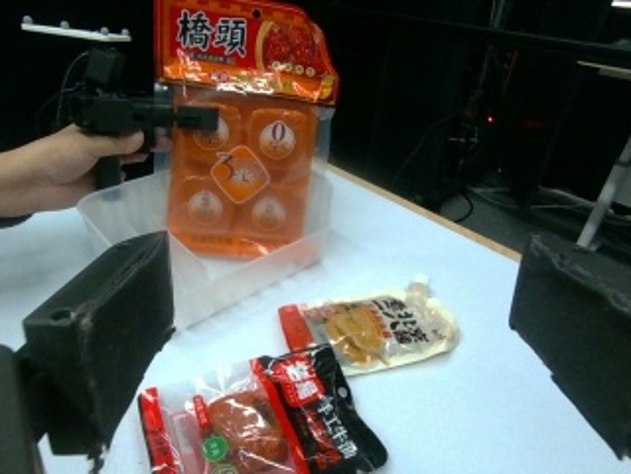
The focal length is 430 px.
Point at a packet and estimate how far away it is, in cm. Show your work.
Pixel: (261, 417)
Opposite edges: (148, 446), (353, 406)
Apparent size = √((353 - 148)² + (446 - 406)²) = 209 px
True size ≈ 14.7 cm
Depth = focal length · true size / apparent size = 430 · 14.7 / 209 = 30.2 cm
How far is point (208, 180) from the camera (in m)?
0.450
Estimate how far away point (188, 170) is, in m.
0.446
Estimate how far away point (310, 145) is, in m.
0.456
